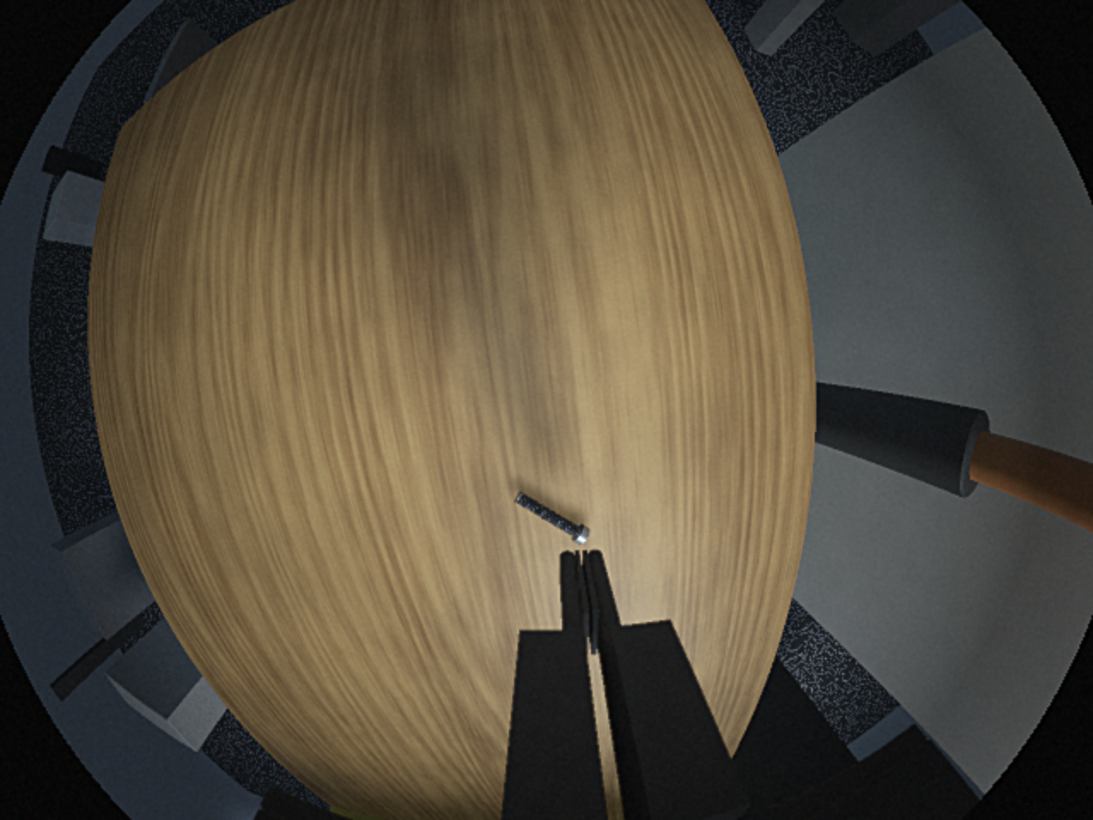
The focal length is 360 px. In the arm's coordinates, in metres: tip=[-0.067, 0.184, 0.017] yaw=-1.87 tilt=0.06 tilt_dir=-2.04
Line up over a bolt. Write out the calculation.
Bolt: pixel (554, 518)
Spot straight below the gripper: (570, 532)
Error right in the picture ≈ -0.008 m
Error up in the picture ≈ 0.008 m
Picture right, in the arm's axes = (cos(yaw), sin(yaw)) = (cos(-1.87), sin(-1.87)) = (-0.295, -0.956)
Picture up, in the arm's axes = (-sin(yaw), cos(yaw)) = (0.956, -0.295)
Move = error right × picture right + error up × picture up = -0.008 × (-0.295, -0.956) + 0.008 × (0.956, -0.295) = (0.010, 0.005) m
Goal = tip + move = (-0.067, 0.184) + (0.010, 0.005) = (-0.057, 0.189) m
Distance to move = √(0.010² + 0.005²) = 0.011 m
Lined up before the move (within 0.02 m)? 0.011 < 0.02, so yes
